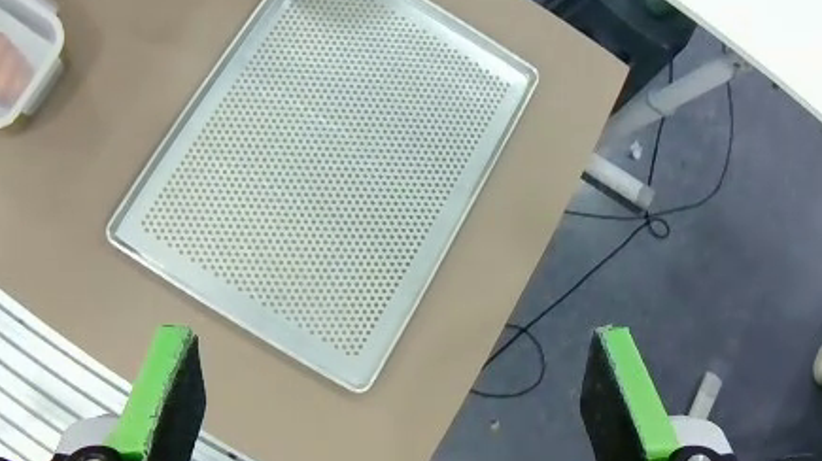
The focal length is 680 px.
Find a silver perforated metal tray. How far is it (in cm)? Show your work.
Position in the image: (303, 199)
Opposite edges: (231, 318), (428, 2)
Size in pixels = √((428 − 231)² + (318 − 2)²) = 372 px
True size ≈ 40.5 cm
Depth = focal length × true size / size in pixels = 680 × 40.5 / 372 = 74.0 cm
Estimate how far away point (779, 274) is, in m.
1.76
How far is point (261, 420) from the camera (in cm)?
63.9
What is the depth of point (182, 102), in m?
0.69
